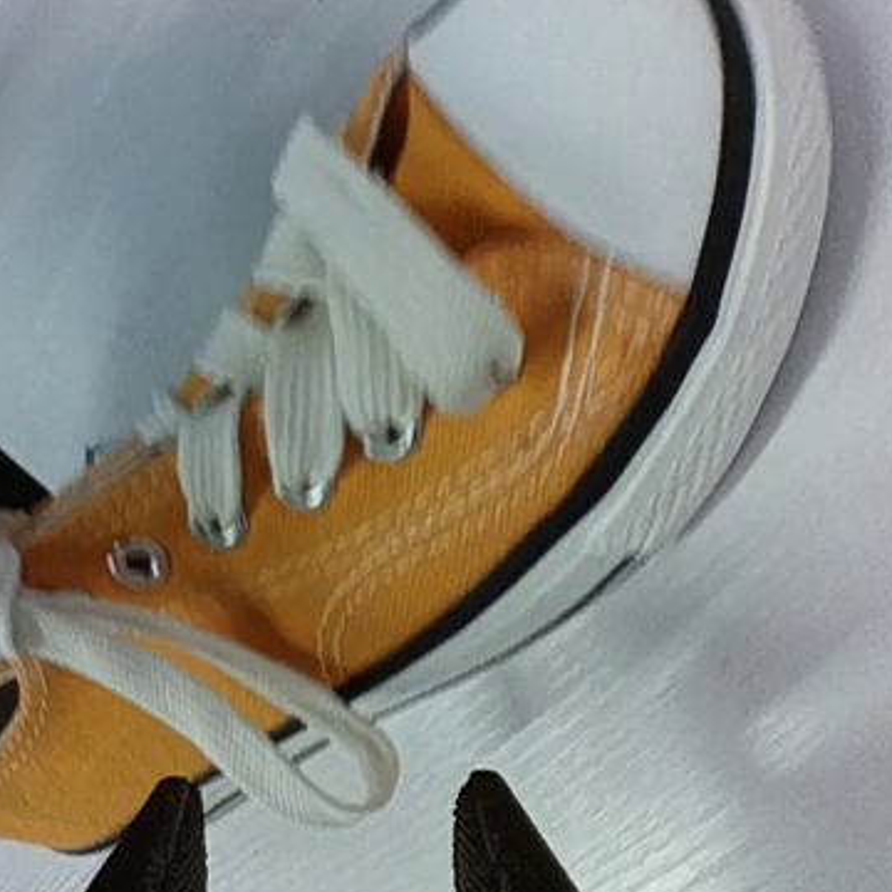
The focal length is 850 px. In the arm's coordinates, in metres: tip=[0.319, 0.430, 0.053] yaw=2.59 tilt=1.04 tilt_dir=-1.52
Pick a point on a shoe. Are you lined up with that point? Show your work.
Shoe: pixel (494, 362)
Going straight down, the gripper lands at: (350, 803)
Gap right in the picture ≈ 0.020 m
Gap up in the picture ≈ 0.051 m
Picture right, in the arm's axes = (cos(yaw), sin(yaw)) = (cos(2.59), sin(2.59)) = (-0.852, 0.524)
Picture up, in the arm's axes = (-sin(yaw), cos(yaw)) = (-0.524, -0.852)
Move = gap right × picture right + gap up × picture up = 0.020 × (-0.852, 0.524) + 0.051 × (-0.524, -0.852) = (-0.044, -0.033) m
Target = tip + move = (0.319, 0.430) + (-0.044, -0.033) = (0.275, 0.397) m
Length of the move = √((-0.044)² + (-0.033)²) = 0.055 m
Lined up (within 0.02 m)? 0.055 ≥ 0.02, so no
